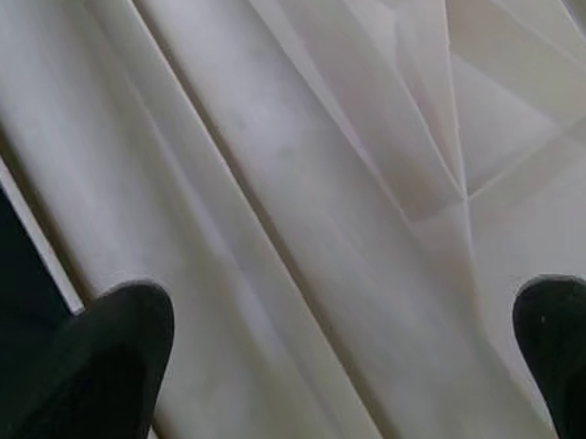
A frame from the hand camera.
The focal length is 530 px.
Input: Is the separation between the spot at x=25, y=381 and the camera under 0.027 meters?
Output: no
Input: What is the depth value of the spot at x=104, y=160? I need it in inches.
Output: About 5.0 inches.
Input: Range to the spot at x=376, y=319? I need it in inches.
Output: Somewhere near 5.3 inches.
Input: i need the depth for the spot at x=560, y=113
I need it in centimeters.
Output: 17.6 centimeters or so.
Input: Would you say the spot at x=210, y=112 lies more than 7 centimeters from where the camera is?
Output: yes
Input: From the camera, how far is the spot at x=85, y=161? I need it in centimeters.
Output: It's roughly 12.5 centimeters from the lens.
